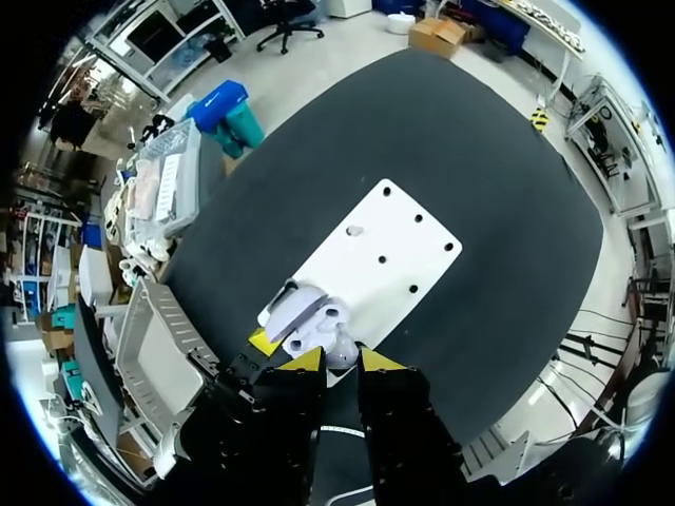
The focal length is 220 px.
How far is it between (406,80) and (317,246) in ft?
1.287

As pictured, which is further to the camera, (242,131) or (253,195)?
(242,131)

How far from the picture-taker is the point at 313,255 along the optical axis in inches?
12.68

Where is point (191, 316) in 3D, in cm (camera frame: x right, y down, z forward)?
(-30.0, 10.4, 36.0)

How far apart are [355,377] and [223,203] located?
1.250ft

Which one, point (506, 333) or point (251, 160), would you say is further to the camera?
point (251, 160)

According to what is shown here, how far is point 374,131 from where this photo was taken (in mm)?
331

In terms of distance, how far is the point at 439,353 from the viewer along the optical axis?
0.976 ft

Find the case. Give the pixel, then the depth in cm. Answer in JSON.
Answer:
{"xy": [300, 315], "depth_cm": 12.7}

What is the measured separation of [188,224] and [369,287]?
531 mm

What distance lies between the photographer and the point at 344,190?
1.086ft

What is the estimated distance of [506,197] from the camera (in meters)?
0.294

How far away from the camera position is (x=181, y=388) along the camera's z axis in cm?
36.1

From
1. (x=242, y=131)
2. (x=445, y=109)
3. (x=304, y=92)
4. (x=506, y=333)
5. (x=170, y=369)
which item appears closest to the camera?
(x=506, y=333)

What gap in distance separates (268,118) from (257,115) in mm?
116

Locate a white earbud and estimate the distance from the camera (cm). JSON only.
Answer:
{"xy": [340, 354], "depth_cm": 10.9}

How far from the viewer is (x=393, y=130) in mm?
326

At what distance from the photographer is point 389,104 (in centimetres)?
33.0

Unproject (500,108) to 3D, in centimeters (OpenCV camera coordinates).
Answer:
(34.4, -34.1, 29.8)
